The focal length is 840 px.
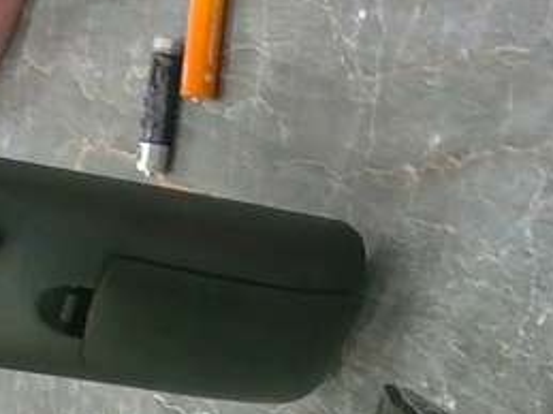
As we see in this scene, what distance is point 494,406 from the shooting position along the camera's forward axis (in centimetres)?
17.1

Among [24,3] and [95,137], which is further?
[24,3]

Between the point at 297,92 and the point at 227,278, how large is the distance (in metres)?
0.073

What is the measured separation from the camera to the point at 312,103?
0.223 metres

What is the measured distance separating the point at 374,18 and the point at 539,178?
62mm

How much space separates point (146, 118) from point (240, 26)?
43mm

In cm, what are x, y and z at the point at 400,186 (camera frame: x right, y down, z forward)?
(2.8, -0.4, 19.6)

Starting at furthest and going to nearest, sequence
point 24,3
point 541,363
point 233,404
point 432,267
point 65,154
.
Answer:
point 24,3 → point 65,154 → point 233,404 → point 432,267 → point 541,363

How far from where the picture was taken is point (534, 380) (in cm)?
16.5

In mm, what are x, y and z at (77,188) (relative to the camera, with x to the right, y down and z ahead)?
(-40, -4, 166)

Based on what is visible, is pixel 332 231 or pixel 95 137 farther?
pixel 95 137

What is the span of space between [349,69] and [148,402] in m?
0.127

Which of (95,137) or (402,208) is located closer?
(402,208)

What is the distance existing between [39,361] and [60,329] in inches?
0.41

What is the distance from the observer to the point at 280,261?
0.581 ft

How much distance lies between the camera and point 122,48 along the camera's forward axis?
303 mm

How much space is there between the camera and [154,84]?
0.873 ft

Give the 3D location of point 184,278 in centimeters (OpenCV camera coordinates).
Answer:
(-1.9, 1.5, 17.0)

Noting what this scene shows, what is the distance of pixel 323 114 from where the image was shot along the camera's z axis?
0.219 meters

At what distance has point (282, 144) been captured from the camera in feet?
0.754

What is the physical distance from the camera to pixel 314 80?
223 millimetres

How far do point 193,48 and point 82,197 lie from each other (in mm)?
98

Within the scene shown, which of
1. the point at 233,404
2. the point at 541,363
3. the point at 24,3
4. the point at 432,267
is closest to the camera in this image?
the point at 541,363
